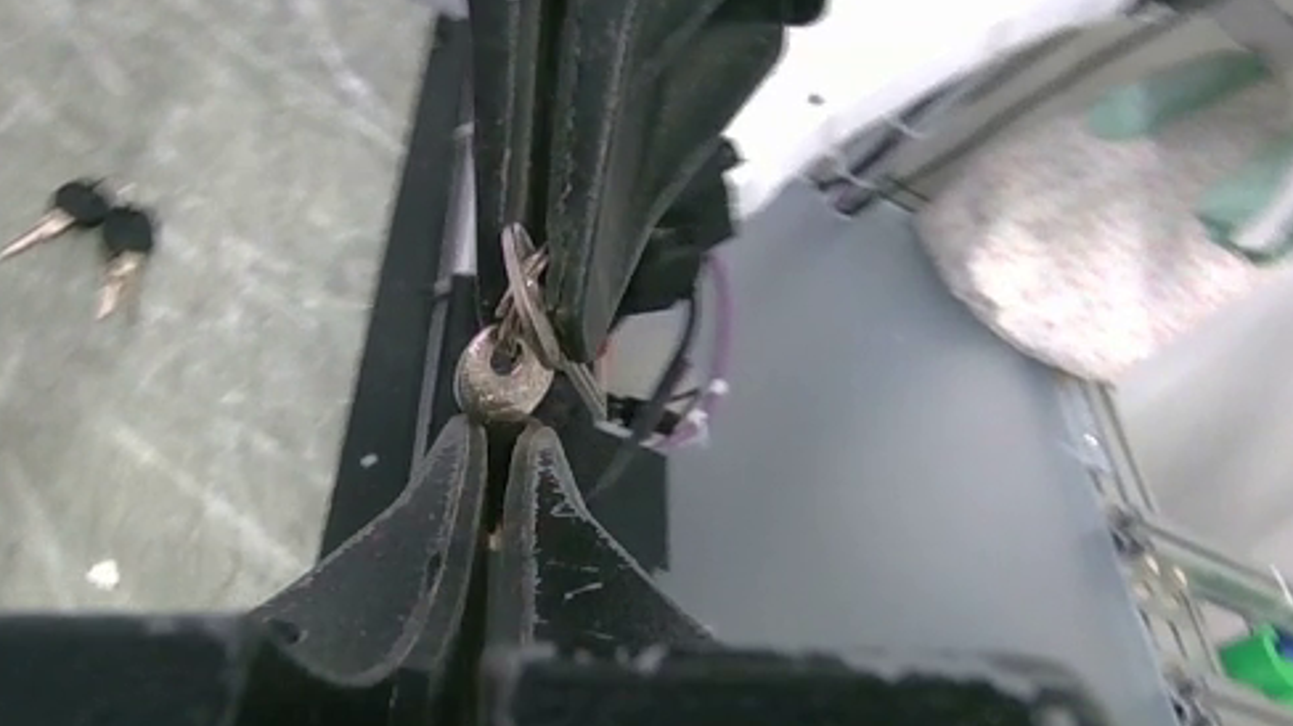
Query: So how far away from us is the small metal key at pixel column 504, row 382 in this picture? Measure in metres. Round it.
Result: 0.14 m
